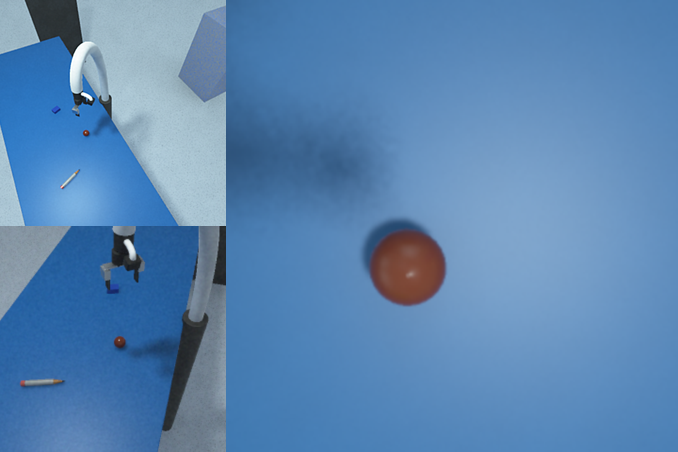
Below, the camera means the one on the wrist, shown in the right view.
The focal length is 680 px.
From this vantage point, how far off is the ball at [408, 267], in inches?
It's 12.9 in away.
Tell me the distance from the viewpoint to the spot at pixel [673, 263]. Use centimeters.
That's 37.8 cm.
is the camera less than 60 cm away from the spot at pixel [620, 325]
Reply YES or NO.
YES
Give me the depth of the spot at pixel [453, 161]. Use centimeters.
Somewhere near 36.3 cm.
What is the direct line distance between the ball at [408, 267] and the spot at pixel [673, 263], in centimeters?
Just about 15.3 cm.
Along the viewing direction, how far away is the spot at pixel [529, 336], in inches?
Approximately 14.9 in.
